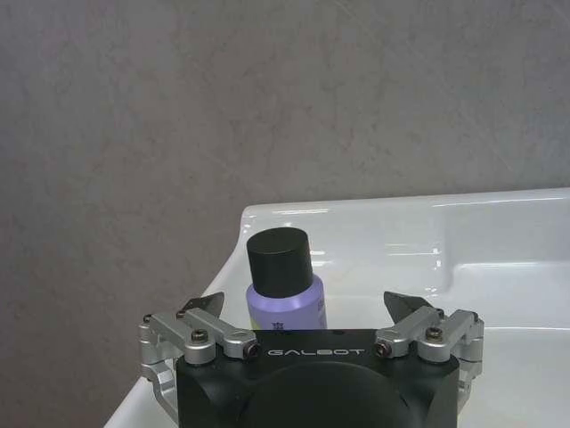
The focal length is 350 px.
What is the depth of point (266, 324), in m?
0.20
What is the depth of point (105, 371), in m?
0.60
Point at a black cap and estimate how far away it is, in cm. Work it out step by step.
Pixel: (278, 251)
Endpoints: (250, 267), (310, 258)
Apparent span = sqrt((310 - 250)^2 + (267 - 258)^2) = 61 px
Physical span: about 3.4 cm
Depth = focal length * physical span / apparent span = 350 * 3.4 / 61 = 19.5 cm
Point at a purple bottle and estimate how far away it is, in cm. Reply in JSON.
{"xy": [286, 293], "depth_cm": 19.5}
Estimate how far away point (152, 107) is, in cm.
39.9
